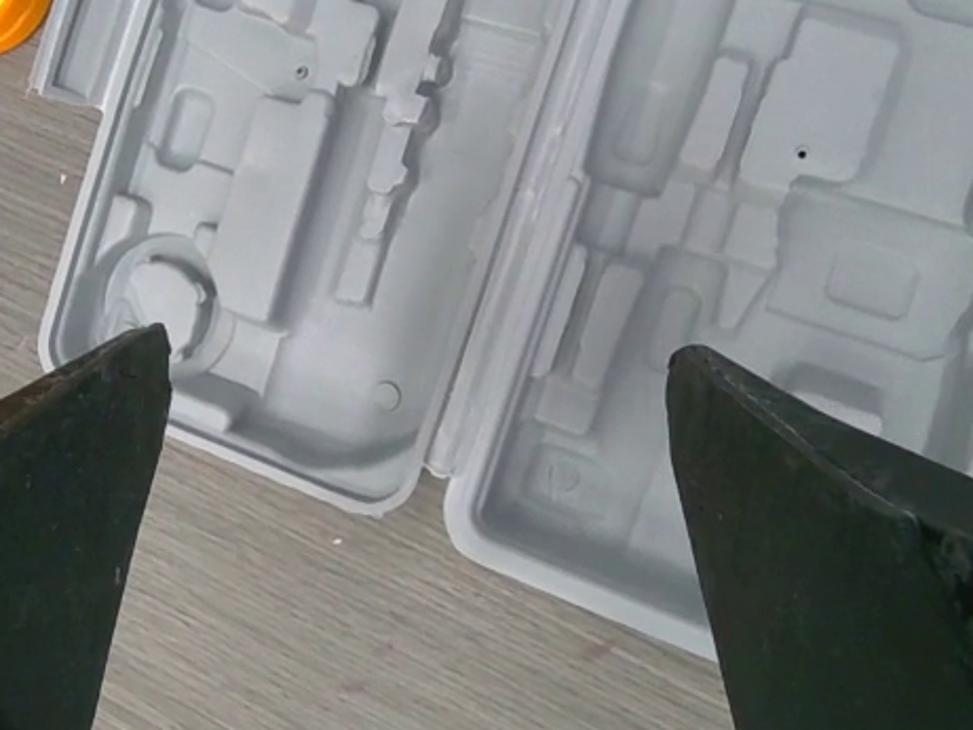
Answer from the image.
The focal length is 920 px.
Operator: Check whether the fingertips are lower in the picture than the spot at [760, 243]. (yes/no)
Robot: yes
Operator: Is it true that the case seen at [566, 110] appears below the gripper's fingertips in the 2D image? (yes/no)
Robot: no
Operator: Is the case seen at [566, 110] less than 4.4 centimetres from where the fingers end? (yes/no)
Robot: no
